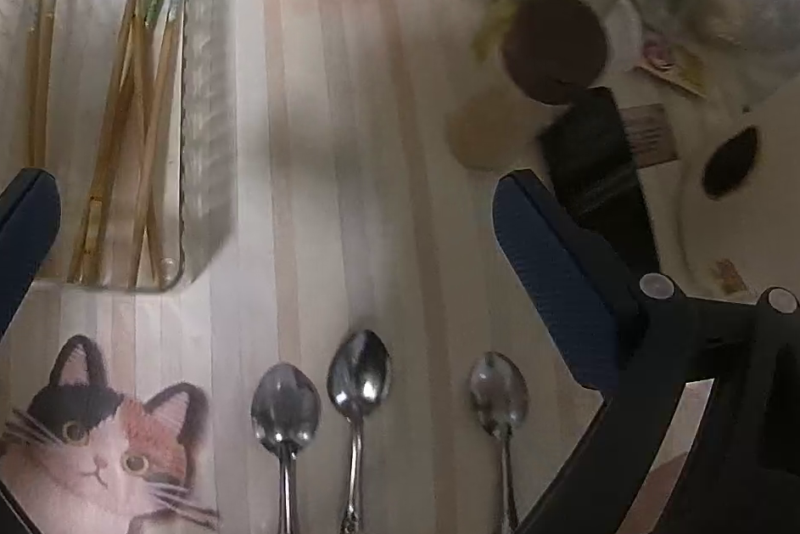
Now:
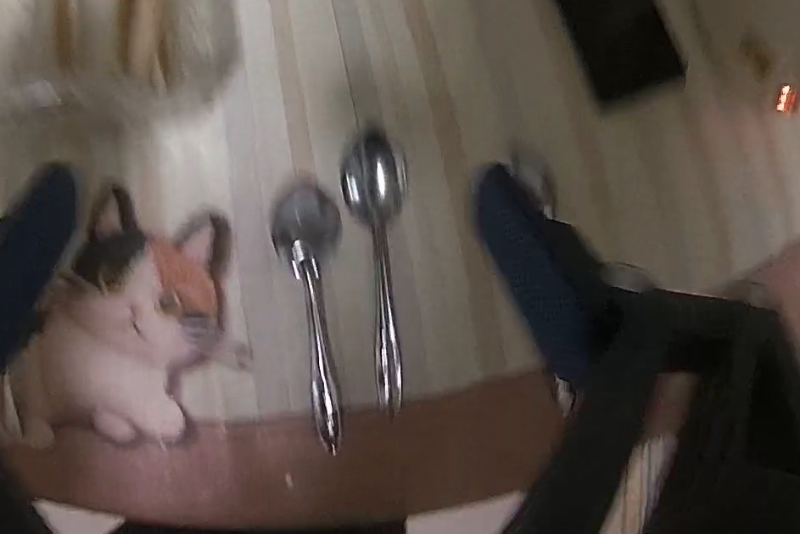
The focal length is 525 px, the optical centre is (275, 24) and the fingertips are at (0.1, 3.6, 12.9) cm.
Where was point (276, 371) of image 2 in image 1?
[242, 531]
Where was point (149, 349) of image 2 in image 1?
[112, 499]
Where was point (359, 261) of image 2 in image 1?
[334, 446]
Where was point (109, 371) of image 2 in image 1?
[69, 512]
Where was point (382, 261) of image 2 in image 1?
[356, 447]
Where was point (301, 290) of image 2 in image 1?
[274, 469]
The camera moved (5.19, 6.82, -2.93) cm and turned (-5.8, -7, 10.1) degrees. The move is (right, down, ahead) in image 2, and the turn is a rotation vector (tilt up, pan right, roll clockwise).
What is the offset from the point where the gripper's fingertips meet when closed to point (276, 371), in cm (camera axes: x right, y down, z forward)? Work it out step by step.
In image 1: (242, 531)
Lens distortion: too large to triangulate
Depth by eye ≈ 23.6 cm
Right of the camera ≈ 0.1 cm
Down from the camera ≈ 18.5 cm
From the fingertips = (right, down, depth) - fingertips = (0.1, 18.5, 23.6) - (0.1, 3.6, 12.9) = (0.0, 14.9, 10.7) cm
Would closing now pinch that exact spot? no
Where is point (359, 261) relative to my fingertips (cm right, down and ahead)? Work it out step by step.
In image 1: (334, 446)
Lens distortion: too large to triangulate
Depth by eye ≈ 25.7 cm
Right of the camera ≈ 4.5 cm
Down from the camera ≈ 12.6 cm
From the fingertips = (right, down, depth) - fingertips = (4.5, 12.6, 25.7) - (0.1, 3.6, 12.9) = (4.4, 9.0, 12.8) cm
Would closing now pinch that exact spot? no
